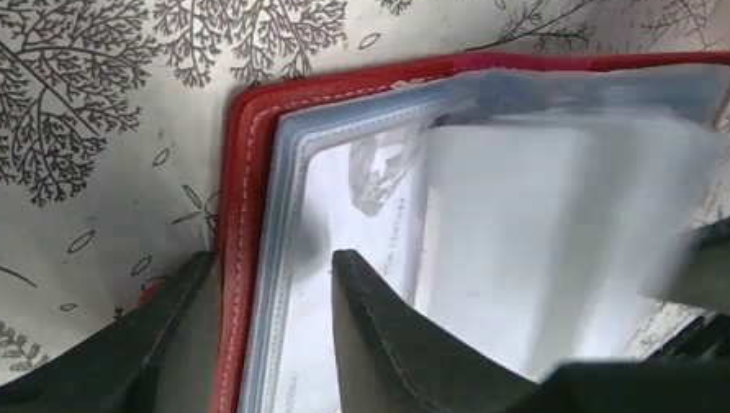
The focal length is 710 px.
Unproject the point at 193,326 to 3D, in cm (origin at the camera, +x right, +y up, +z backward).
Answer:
(-2.8, -1.9, -11.2)

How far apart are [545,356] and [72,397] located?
16.3cm

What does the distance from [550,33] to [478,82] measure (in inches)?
1.54

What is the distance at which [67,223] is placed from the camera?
0.122 meters

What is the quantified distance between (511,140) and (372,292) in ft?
0.222

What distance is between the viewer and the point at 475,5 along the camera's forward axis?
6.47 inches

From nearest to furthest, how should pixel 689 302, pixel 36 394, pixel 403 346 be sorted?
pixel 36 394 → pixel 403 346 → pixel 689 302

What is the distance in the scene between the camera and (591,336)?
0.200m

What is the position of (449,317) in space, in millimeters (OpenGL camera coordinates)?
(22, -30, -198)

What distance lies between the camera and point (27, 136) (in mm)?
108

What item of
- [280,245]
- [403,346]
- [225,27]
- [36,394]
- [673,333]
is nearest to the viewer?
[36,394]

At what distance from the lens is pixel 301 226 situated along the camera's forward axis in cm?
14.8

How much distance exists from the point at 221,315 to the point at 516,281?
0.081 metres

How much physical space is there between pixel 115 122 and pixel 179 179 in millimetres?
20

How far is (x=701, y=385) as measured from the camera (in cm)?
3.6

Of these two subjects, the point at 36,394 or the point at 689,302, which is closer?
the point at 36,394

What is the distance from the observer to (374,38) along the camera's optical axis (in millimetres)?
148

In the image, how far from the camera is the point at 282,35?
0.432 feet

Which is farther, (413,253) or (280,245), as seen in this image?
(413,253)

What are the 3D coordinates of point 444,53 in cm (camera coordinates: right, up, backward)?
(1.8, 3.6, -16.5)

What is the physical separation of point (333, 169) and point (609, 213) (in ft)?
0.242

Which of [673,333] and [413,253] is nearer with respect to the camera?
[413,253]

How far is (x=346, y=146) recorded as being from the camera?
0.145 metres
